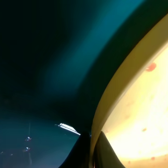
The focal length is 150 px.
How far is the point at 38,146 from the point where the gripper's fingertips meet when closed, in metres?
0.035

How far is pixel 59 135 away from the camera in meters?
0.099

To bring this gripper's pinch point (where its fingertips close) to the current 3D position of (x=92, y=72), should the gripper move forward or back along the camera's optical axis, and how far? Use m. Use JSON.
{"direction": "back", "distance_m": 0.023}

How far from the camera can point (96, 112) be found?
0.087m

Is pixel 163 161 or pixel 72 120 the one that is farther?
pixel 163 161

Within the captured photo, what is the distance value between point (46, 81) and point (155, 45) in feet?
0.165

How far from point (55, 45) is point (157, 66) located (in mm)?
50

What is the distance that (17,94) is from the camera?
7.2cm

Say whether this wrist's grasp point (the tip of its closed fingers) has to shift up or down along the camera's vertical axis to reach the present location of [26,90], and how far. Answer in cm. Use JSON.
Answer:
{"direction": "up", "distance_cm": 3.1}

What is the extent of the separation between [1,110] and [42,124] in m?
0.023

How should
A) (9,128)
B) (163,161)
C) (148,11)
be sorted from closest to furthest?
(148,11) < (9,128) < (163,161)

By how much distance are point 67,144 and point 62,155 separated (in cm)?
1.5

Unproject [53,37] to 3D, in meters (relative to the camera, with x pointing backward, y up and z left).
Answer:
(-0.059, 0.018, 0.012)

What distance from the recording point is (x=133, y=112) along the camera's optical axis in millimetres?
90

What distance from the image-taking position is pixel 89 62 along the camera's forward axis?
0.224ft

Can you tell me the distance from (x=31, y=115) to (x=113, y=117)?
4.5 centimetres

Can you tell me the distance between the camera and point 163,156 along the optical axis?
13.7cm

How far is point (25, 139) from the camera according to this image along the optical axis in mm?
94

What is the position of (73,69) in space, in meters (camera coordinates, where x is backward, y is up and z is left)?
(-0.070, 0.007, 0.005)

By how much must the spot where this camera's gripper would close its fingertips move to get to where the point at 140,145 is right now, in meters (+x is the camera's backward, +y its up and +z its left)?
(-0.021, -0.015, -0.040)

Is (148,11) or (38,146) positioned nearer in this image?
(148,11)

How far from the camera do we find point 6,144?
93mm

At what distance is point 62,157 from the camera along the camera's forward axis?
117 millimetres

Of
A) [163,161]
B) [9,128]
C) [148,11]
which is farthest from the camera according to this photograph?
[163,161]

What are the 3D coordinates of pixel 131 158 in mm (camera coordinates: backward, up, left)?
(-124, -63, -40)

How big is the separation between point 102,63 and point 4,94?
1.85 inches

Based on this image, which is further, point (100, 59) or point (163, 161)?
point (163, 161)
